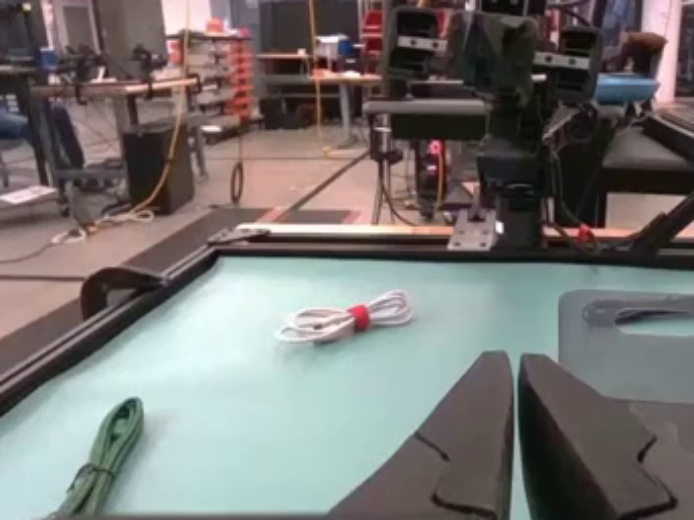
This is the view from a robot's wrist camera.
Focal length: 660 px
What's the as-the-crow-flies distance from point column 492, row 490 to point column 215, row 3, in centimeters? 508.5 cm
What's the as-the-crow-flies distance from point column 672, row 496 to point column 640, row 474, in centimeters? 0.5 cm
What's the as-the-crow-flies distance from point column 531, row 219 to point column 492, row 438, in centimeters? 67.0 cm
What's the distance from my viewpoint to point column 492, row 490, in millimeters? 60 mm
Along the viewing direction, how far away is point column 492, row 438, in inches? 2.8 in
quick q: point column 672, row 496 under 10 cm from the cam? yes
